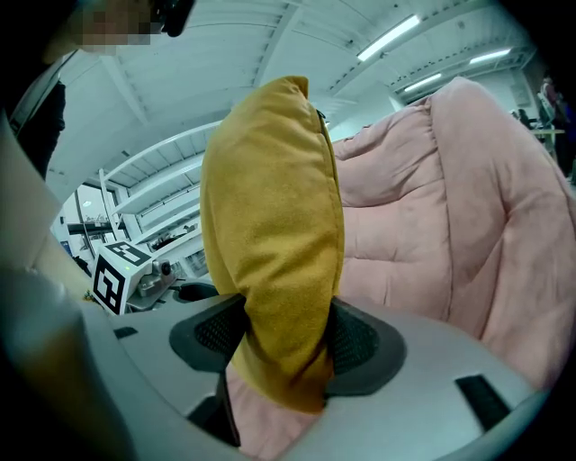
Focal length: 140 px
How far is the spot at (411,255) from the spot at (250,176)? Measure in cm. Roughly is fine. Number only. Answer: 32
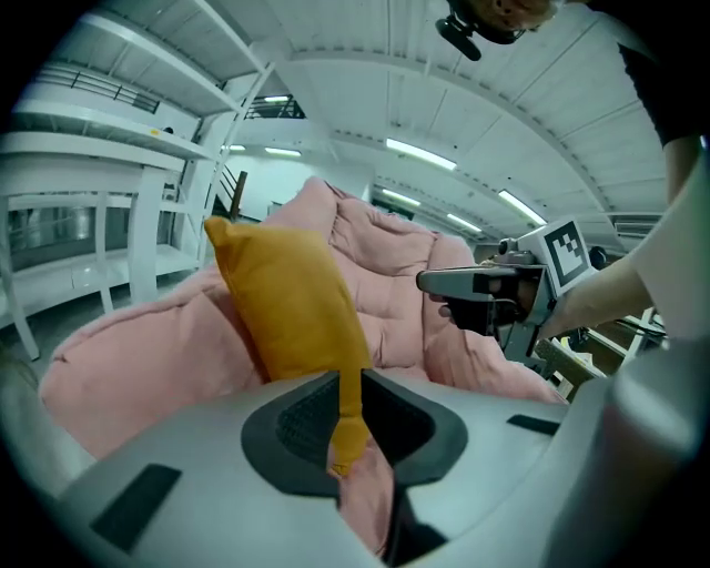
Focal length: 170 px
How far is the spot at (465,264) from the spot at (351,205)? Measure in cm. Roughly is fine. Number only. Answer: 43
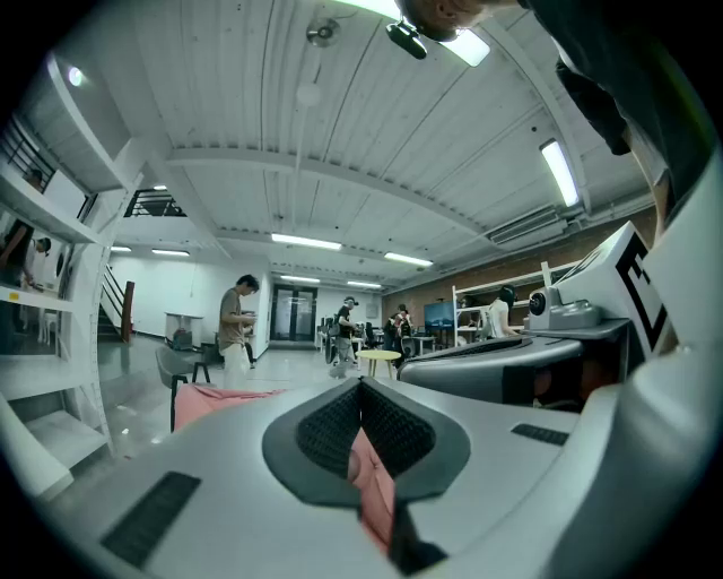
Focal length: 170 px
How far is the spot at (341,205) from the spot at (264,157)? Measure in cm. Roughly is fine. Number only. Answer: 134
